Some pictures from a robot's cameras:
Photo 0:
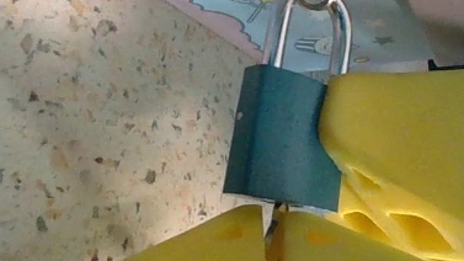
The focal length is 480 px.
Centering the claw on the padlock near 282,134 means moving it 0.1cm to the right and 2.0cm up.
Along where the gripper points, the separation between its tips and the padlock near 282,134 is 0.5cm.
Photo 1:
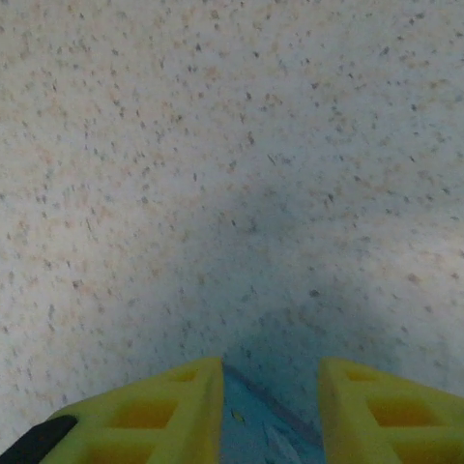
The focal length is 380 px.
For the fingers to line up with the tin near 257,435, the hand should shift 0.4cm to the left.
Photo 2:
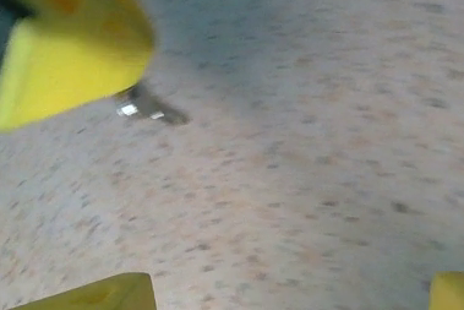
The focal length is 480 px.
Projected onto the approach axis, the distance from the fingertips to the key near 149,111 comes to 6.5cm.
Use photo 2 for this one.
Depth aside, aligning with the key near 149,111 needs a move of 4.3cm to the left and 0.9cm up.
